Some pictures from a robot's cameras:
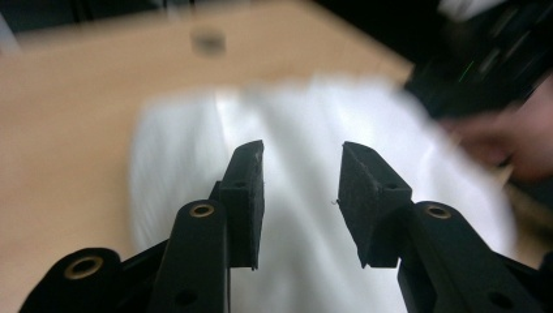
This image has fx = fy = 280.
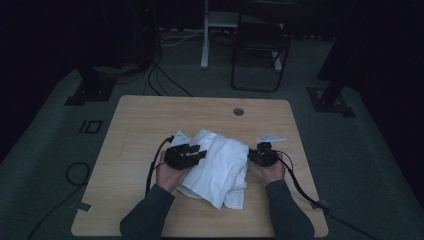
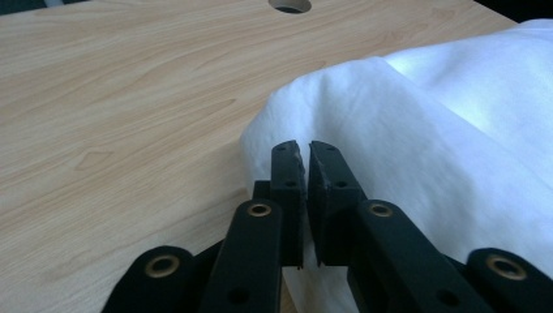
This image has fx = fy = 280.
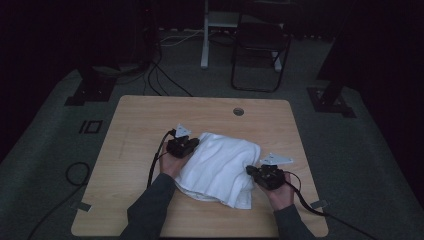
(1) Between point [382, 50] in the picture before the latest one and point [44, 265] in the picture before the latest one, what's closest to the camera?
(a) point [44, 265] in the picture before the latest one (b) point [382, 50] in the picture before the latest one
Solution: a
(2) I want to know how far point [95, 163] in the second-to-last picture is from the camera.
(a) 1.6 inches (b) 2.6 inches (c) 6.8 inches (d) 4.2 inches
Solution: c
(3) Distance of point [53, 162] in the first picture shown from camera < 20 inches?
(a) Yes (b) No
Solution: a
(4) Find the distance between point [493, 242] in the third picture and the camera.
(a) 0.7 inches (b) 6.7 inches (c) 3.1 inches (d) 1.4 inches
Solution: c
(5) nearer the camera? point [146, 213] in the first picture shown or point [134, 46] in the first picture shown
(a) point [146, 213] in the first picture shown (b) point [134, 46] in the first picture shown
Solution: a
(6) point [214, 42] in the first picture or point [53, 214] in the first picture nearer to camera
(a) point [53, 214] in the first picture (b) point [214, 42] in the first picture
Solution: a
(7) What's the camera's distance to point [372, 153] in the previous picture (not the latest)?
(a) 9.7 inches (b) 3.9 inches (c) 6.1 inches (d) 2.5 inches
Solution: b
